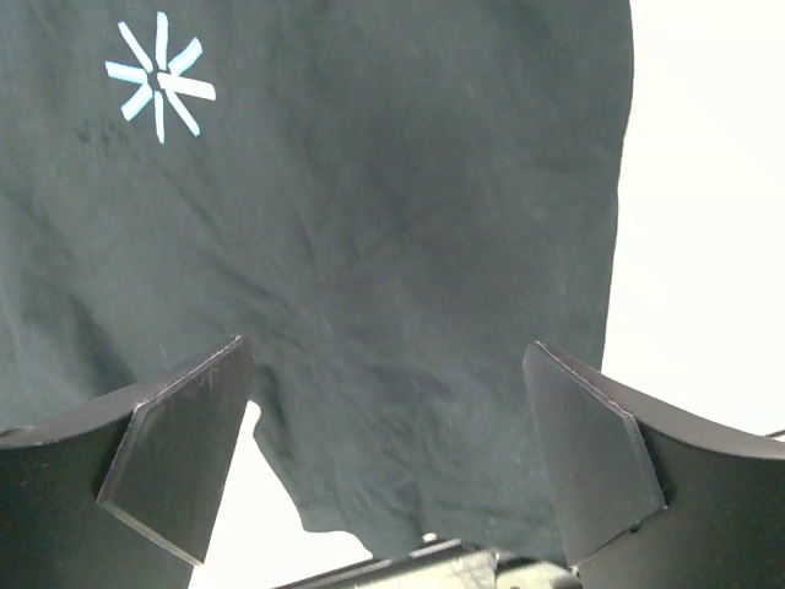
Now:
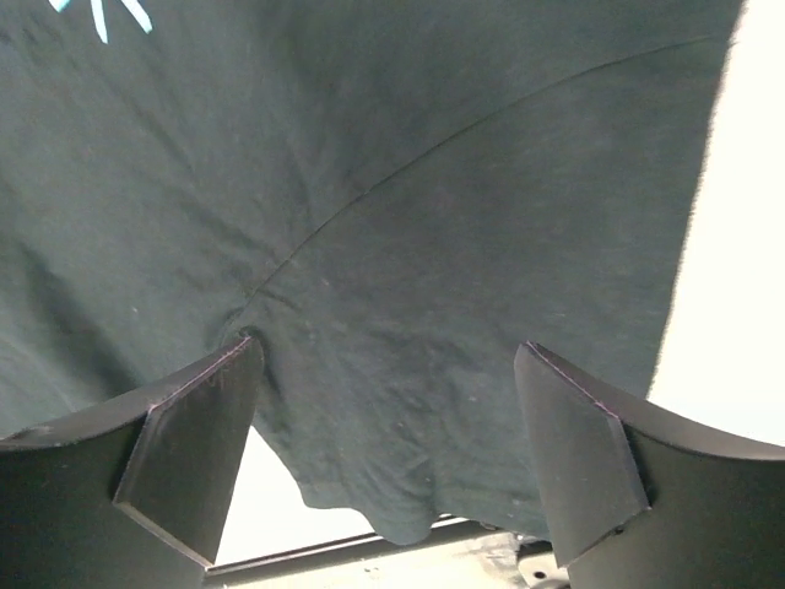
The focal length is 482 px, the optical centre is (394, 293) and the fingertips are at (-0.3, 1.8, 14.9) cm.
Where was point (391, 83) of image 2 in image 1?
[380, 173]
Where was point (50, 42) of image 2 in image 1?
[119, 142]
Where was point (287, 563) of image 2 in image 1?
out of view
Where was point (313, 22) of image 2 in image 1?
[322, 129]
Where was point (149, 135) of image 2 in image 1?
[190, 211]
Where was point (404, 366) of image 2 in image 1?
[392, 396]
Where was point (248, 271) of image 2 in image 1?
[264, 318]
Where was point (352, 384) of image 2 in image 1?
[348, 413]
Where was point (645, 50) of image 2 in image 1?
[561, 151]
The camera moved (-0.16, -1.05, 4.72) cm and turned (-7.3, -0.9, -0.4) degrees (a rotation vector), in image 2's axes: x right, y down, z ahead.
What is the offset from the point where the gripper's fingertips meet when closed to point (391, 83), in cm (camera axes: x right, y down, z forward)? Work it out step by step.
In image 1: (380, 173)
Lens distortion: small
With the camera's turn undone = (380, 173) rotated by (7.3, 0.9, 0.4) degrees = (388, 105)
Shift in y = 105 - 83 = 22 px
Pixels from centre = 105 - 293 = -188 px
Depth = (focal length · move down - pixels from centre · move ahead) / shift = (482 · (-1.05) - (-188) · 4.72) / 22 = (-506.1 - (-887.36)) / 22 = 381.26 / 22 = 17.3 cm
Right of the camera = (x - centre x) · depth / focal length = (391 - 394) · 17.3 / 482 = -0.1 cm
Down from the camera = (y - centre y) · depth / focal length = (83 - 293) · 17.3 / 482 = -7.5 cm
Offset = (right, down, depth) - fingertips = (-0.1, -7.5, 17.3) - (-0.3, 1.8, 14.9) = (0.2, -9.3, 2.4) cm
Between the fingers? no
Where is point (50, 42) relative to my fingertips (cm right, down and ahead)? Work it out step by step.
In image 1: (119, 142)
Lens distortion: small
With the camera's turn undone = (119, 142) rotated by (7.3, 0.9, 0.4) degrees = (117, 71)
Shift in x = 117 - 50 = 67 px
Pixels from centre = 117 - 394 = -277 px
Depth = (focal length · move right - pixels from centre · move ahead) / shift = (482 · (-0.16) - (-277) · 4.72) / 67 = (-77.12 - (-1307.44)) / 67 = 1230.32 / 67 = 18.4 cm
Right of the camera ≈ -13.3 cm
Down from the camera ≈ -9.7 cm
Offset = (right, down, depth) - fingertips = (-13.3, -9.7, 18.4) - (-0.3, 1.8, 14.9) = (-13.0, -11.5, 3.5) cm
Between the fingers? no
